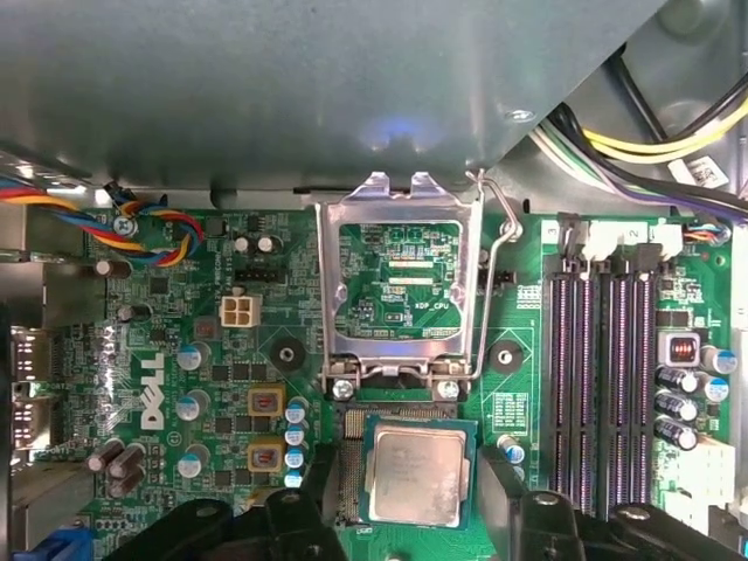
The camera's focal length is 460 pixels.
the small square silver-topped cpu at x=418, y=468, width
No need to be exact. 3 centimeters
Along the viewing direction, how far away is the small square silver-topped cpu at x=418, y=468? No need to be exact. 15 centimeters
